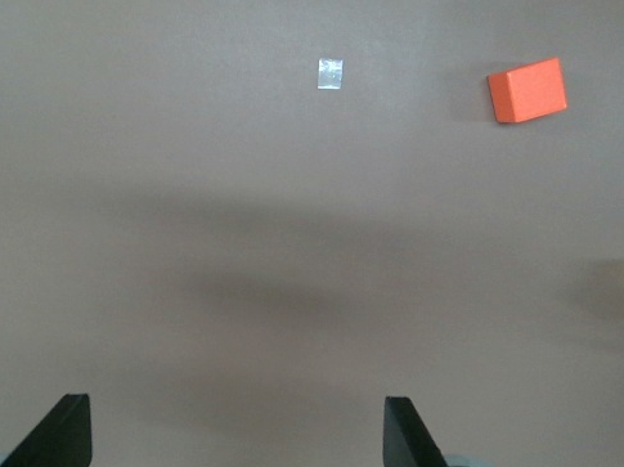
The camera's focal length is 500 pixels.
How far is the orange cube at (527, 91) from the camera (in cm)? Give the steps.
Actual span ~ 5.1 cm
Edges: (521, 66), (535, 118)
Span in pixels = sqrt((535 - 521)**2 + (118 - 66)**2) = 54 px
Depth = focal length * actual span / span in pixels = 500 * 5.1 / 54 = 47.2 cm
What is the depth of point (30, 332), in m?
0.59
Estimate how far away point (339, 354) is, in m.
0.58
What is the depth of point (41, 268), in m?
0.58
